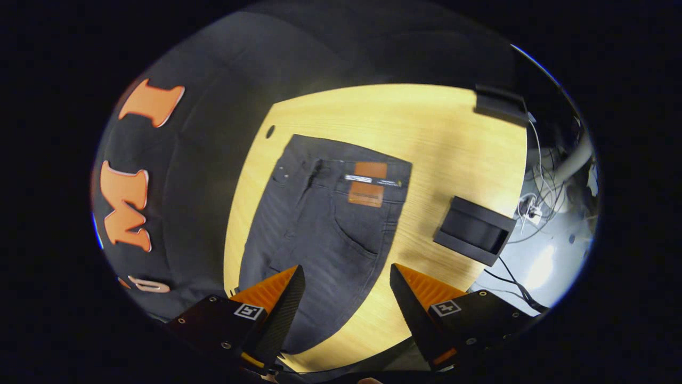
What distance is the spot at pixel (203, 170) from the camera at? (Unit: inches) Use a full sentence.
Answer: Along the camera's viewing axis, the spot at pixel (203, 170) is 18.0 inches out.
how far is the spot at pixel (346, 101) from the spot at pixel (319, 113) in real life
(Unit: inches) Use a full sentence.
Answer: distance from the spot at pixel (319, 113) to the spot at pixel (346, 101) is roughly 3.0 inches
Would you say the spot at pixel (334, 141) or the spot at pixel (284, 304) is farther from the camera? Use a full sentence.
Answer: Of the spot at pixel (334, 141) and the spot at pixel (284, 304), the one with the larger depth is the spot at pixel (334, 141).
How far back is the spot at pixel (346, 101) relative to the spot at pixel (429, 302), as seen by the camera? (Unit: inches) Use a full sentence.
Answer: Compared with the spot at pixel (429, 302), the spot at pixel (346, 101) is farther from the lens by 8.6 inches.
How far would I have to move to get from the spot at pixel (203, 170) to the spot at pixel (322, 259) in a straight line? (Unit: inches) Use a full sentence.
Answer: The spot at pixel (203, 170) and the spot at pixel (322, 259) sit about 22.1 inches from each other.
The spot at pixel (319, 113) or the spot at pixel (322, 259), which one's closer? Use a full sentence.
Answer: Of the spot at pixel (319, 113) and the spot at pixel (322, 259), the one nearer the lens is the spot at pixel (322, 259).
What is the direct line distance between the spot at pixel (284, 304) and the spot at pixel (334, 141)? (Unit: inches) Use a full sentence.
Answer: A string stretched from the spot at pixel (284, 304) to the spot at pixel (334, 141) would measure 10.7 inches.
